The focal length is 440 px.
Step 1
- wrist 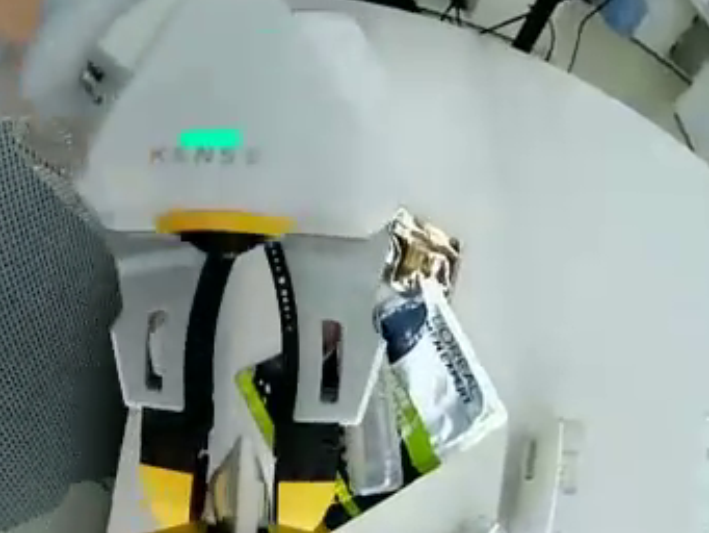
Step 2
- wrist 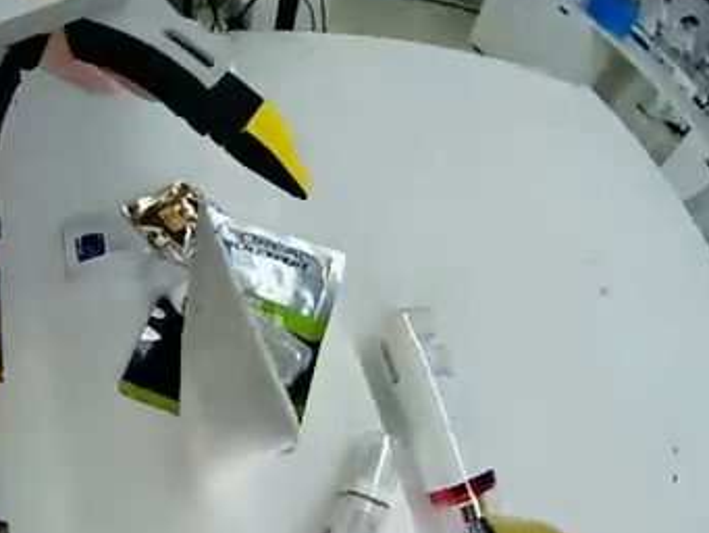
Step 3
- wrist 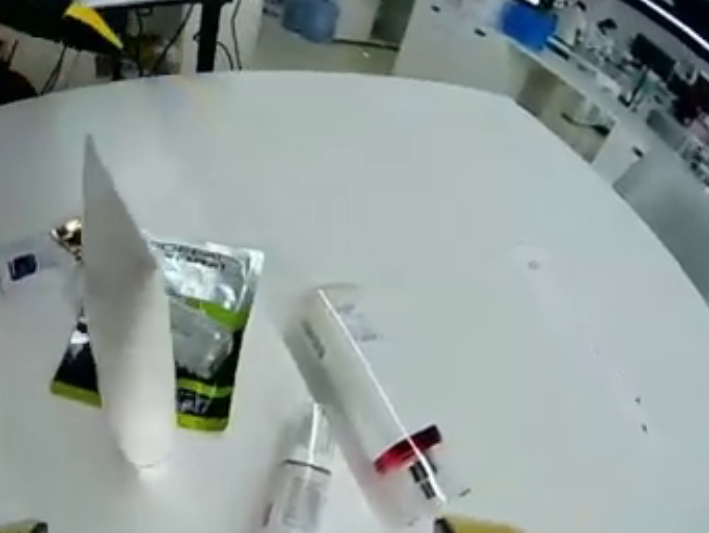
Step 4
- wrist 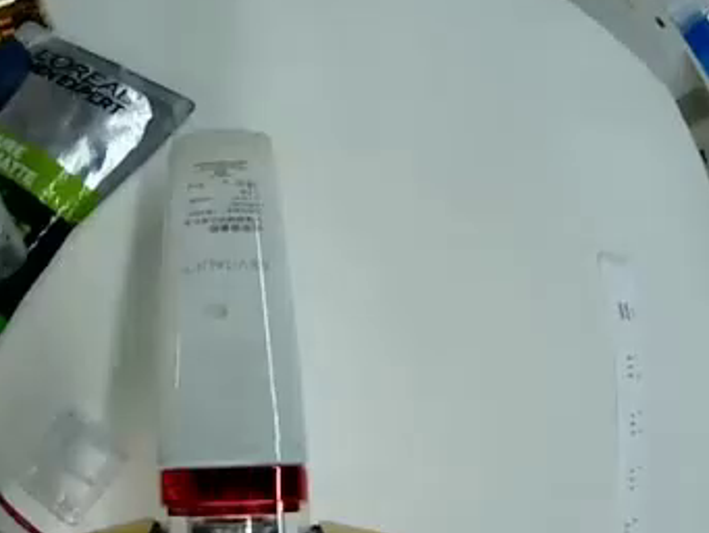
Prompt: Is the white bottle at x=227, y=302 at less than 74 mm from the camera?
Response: no

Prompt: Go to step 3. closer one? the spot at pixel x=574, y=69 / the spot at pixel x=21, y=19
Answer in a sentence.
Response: It looks like the spot at pixel x=21, y=19 is nearer.

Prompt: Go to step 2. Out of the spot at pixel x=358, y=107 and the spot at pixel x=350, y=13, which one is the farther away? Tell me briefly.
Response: Probably the spot at pixel x=350, y=13.

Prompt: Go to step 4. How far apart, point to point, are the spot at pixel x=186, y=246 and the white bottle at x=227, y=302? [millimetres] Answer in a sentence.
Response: I get 22 mm.

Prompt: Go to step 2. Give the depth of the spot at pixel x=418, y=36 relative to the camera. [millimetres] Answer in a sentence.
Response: The spot at pixel x=418, y=36 sits about 2584 mm away.

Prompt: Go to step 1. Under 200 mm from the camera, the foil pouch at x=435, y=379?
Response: no

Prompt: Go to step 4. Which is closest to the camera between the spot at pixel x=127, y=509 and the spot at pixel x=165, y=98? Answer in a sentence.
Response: That's the spot at pixel x=127, y=509.

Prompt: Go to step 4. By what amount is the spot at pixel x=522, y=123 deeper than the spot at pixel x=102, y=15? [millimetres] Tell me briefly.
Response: 117 mm.

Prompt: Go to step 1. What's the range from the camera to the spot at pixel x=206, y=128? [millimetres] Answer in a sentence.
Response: It's roughly 65 mm from the lens.

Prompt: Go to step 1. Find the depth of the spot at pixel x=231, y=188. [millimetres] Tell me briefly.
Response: Depth: 68 mm.

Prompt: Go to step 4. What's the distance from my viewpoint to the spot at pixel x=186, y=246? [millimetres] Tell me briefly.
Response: Estimated at 120 mm.

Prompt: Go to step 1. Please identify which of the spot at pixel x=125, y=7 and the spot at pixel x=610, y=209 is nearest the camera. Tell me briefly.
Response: The spot at pixel x=125, y=7.

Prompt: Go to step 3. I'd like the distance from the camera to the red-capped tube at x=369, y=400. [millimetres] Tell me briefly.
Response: Roughly 257 mm.

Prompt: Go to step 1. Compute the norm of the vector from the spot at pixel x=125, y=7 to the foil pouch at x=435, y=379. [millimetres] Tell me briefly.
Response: Roughly 276 mm in a straight line.

